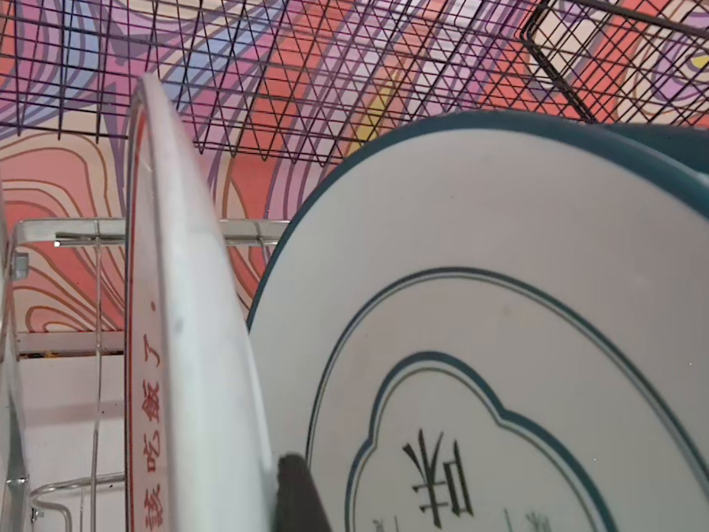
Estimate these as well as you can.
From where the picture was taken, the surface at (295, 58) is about 39 centimetres away.
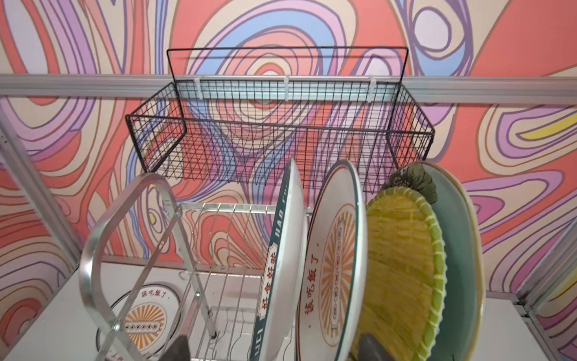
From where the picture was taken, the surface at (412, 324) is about 20 centimetres away.
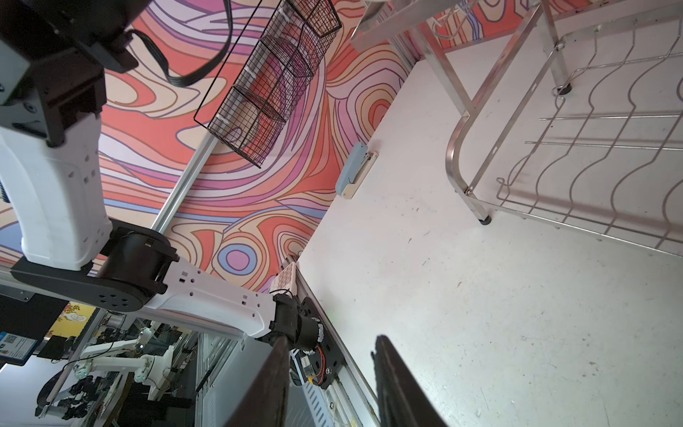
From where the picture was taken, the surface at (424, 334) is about 37 centimetres away.
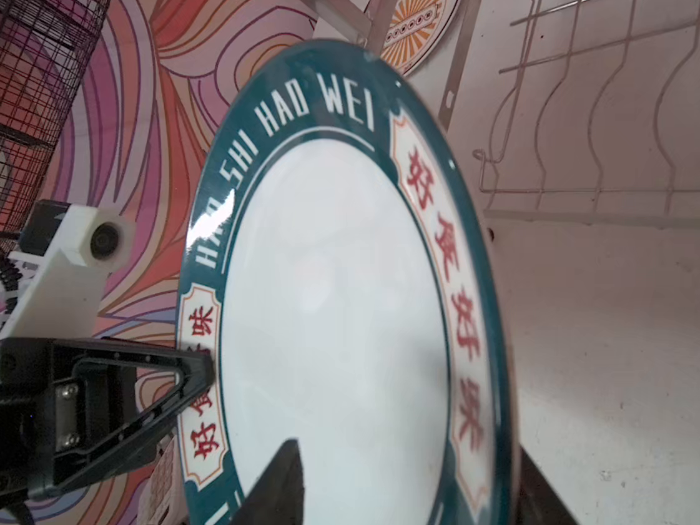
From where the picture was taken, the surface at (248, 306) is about 20 centimetres away.
